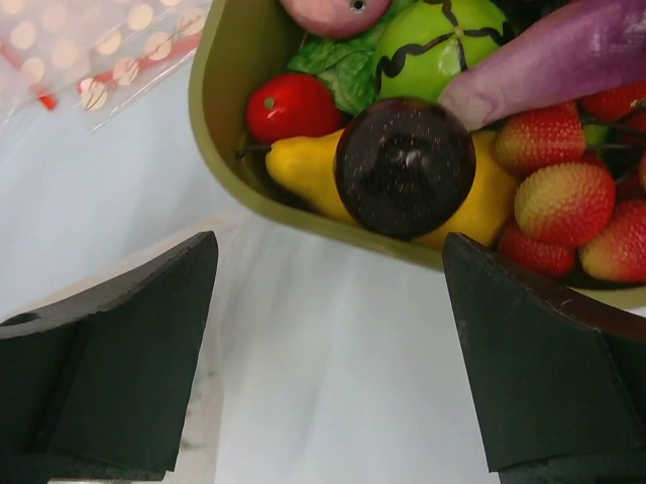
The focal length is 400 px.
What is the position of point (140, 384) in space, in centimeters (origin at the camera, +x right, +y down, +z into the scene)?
(-4.2, 3.3, 8.9)

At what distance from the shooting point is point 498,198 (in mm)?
188

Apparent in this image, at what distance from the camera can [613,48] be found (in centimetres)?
15.2

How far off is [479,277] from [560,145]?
9.6cm

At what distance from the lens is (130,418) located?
0.087 metres

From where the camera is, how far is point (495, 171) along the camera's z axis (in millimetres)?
189

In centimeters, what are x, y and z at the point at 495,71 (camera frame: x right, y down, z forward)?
(7.6, -7.6, 17.3)

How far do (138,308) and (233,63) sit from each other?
190 millimetres

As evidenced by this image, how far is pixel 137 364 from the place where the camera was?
3.41 inches

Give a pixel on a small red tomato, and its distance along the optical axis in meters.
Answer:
(281, 106), 0.230 meters

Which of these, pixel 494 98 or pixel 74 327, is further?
pixel 494 98

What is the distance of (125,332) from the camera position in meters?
0.081

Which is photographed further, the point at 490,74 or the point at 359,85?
the point at 359,85

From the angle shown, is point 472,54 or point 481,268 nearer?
point 481,268

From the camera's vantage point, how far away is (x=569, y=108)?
0.570 ft

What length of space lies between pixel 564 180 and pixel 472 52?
0.080m

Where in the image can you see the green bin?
[217,91]

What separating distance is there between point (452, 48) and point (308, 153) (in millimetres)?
88

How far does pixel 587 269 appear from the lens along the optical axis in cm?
17.5
